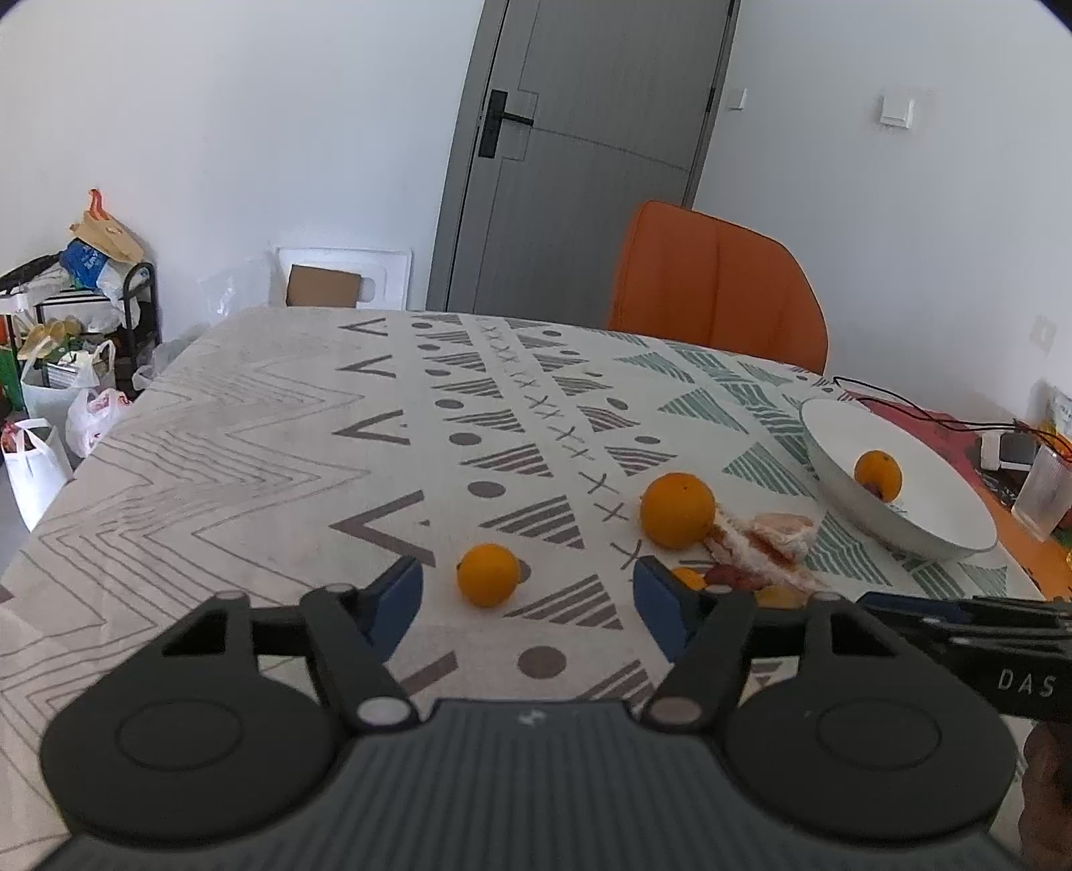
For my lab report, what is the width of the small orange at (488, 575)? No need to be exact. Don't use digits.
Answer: one inch
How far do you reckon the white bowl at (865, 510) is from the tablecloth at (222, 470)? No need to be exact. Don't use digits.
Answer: fifteen inches
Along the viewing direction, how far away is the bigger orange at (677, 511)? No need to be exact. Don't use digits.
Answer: nine inches
